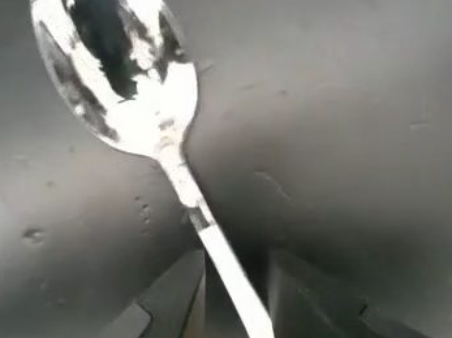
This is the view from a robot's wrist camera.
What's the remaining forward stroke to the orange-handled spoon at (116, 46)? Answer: around 1.1cm
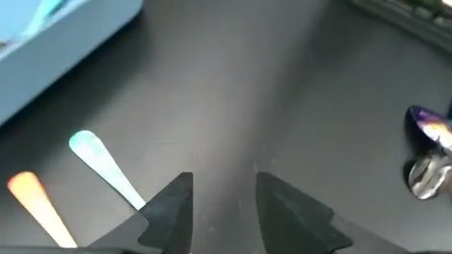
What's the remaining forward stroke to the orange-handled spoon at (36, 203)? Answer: around 8.4cm
